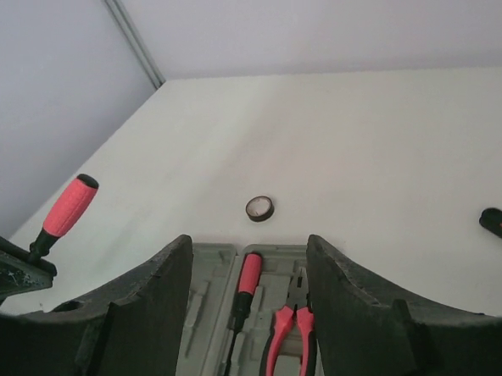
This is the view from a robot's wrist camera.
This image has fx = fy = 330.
The side of the gripper that the bedded pliers is on is the right.
In the pointing direction, the distance still to close between the jaws and the screwdriver seen at (251, 271) is 11.3 centimeters.
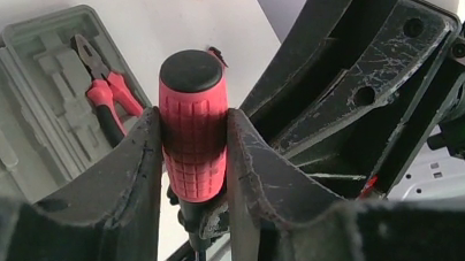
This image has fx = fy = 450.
The side of the gripper that the pliers seen at (109, 90) is on is the left.
In the pointing direction, the distance still to close between the jaws and the pliers seen at (109, 90) is 19.7 centimeters.
